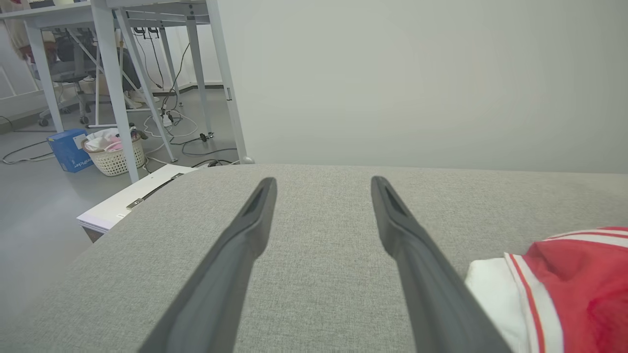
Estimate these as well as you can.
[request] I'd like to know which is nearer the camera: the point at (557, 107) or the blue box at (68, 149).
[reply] The point at (557, 107)
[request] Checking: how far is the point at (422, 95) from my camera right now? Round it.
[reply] 57 cm
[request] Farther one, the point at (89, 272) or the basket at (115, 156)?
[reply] The basket at (115, 156)
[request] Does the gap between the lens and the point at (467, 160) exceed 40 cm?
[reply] Yes
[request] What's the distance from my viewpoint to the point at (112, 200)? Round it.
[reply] 71 cm
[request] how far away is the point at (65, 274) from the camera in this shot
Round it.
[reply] 27 cm
